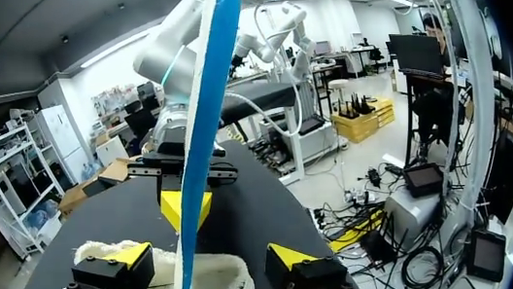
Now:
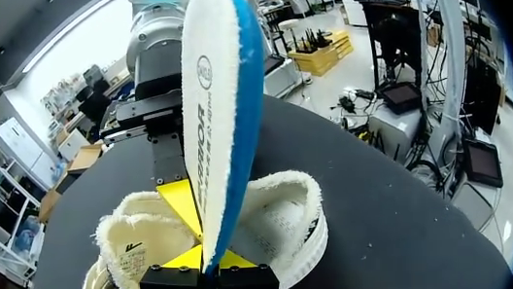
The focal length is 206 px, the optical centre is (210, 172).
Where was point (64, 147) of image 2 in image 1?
[102, 150]
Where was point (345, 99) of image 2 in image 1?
[373, 172]
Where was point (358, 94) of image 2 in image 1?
[387, 168]
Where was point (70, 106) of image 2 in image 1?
[117, 113]
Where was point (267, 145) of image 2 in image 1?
[244, 223]
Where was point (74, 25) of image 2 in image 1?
[138, 38]
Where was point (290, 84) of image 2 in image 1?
[325, 147]
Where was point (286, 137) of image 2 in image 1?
[261, 221]
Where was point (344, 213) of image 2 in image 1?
out of view
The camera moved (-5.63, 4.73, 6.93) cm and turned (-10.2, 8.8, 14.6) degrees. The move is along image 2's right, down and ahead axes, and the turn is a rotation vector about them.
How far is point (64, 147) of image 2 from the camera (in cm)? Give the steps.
In image 1: (102, 150)
Lens distortion: too large to triangulate
Estimated depth ≈ 312.1 cm
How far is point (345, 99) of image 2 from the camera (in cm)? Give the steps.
In image 1: (373, 172)
Lens distortion: too large to triangulate
Estimated depth ≈ 125.8 cm
